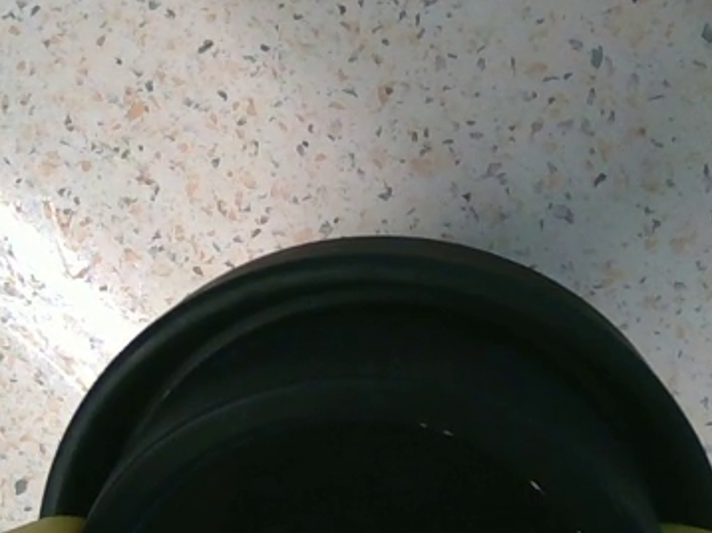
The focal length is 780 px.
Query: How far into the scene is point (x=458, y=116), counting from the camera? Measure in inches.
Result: 7.6 in
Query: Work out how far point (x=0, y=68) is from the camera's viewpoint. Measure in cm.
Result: 20.3 cm
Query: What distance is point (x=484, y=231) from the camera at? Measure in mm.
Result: 196 mm
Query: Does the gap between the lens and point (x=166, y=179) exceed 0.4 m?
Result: no
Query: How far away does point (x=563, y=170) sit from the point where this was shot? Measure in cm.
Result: 19.2 cm
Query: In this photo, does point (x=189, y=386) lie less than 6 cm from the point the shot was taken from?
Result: no
